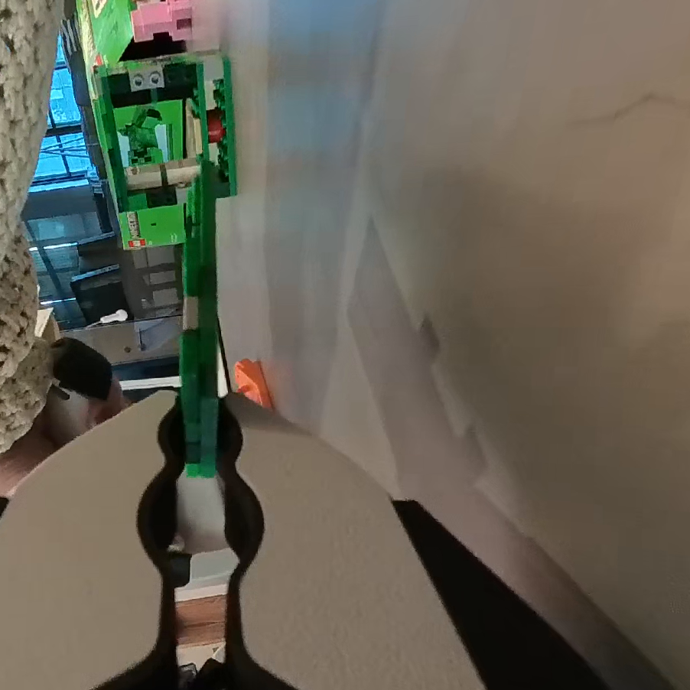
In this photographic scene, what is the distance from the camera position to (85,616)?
0.215 feet

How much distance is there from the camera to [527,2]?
96mm

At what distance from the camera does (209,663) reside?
498 mm

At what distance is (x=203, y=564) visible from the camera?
0.275 meters

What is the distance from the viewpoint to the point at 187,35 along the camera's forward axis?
439mm

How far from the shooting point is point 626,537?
8.4 centimetres

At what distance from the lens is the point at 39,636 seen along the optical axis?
62 mm

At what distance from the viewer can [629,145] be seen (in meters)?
0.081

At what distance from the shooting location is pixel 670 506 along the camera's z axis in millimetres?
78
